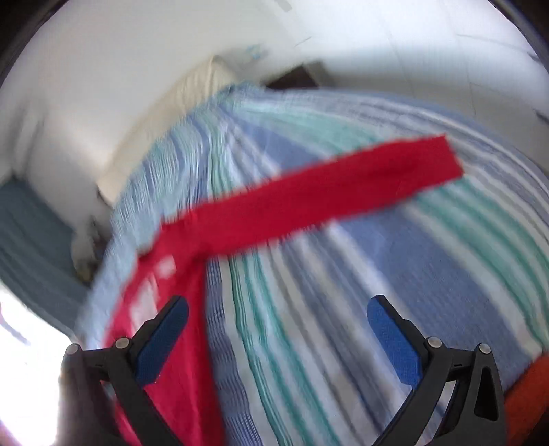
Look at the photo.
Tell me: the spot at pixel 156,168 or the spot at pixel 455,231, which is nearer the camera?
spot at pixel 455,231
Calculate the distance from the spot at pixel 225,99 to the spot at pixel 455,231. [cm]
153.0
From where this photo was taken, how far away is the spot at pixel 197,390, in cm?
14.4
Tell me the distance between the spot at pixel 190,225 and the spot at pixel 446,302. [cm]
35.8
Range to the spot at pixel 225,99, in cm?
122.2
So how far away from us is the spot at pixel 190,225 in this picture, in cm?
34.3
